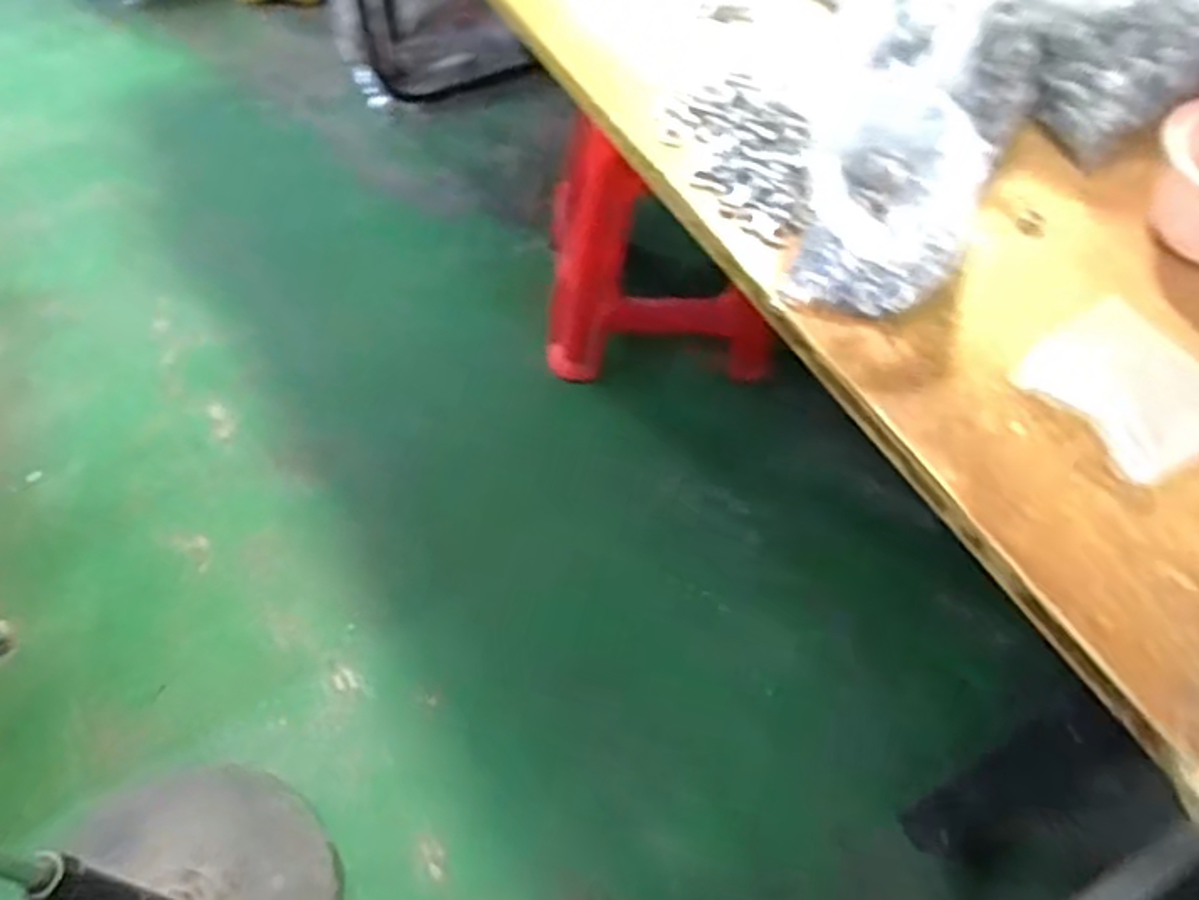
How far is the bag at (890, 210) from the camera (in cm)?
78.2
